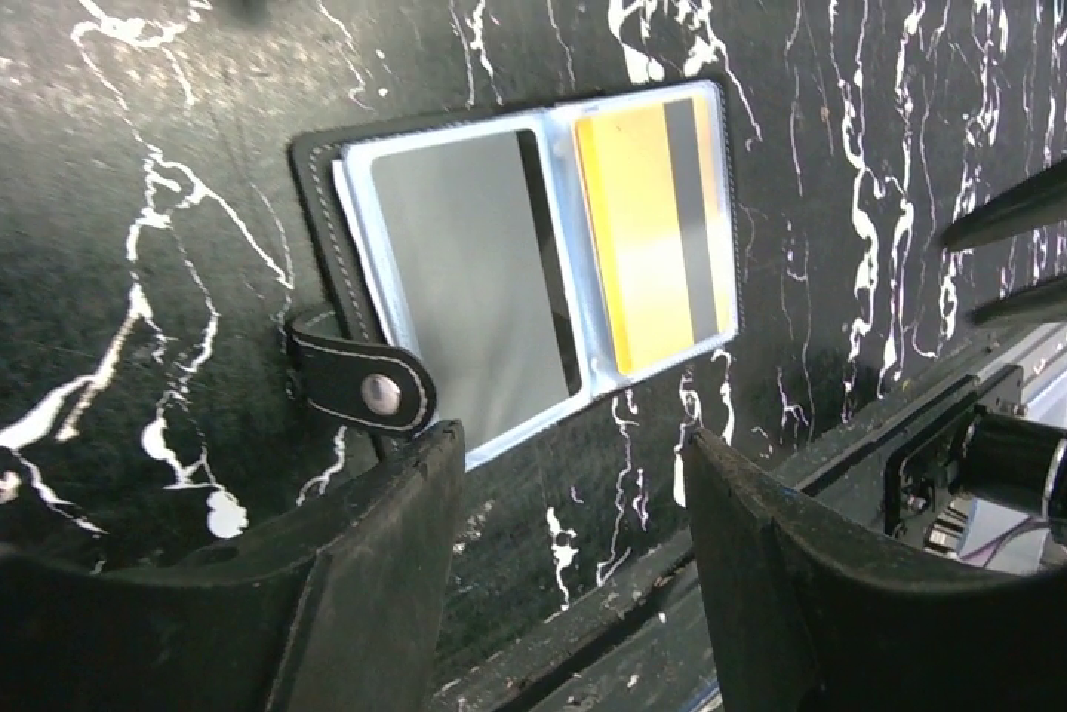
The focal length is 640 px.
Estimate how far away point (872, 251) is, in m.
0.337
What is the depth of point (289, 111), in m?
0.153
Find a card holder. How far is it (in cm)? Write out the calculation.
Pixel: (529, 223)
Endpoints: (506, 113), (550, 425)
Span in the image = sqrt((550 - 506)**2 + (425 - 113)**2) = 315 px
Physical span ~ 9.5 cm
Distance from the camera = focal length * physical span / span in the image = 640 * 9.5 / 315 = 19.3 cm
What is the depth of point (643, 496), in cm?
26.0
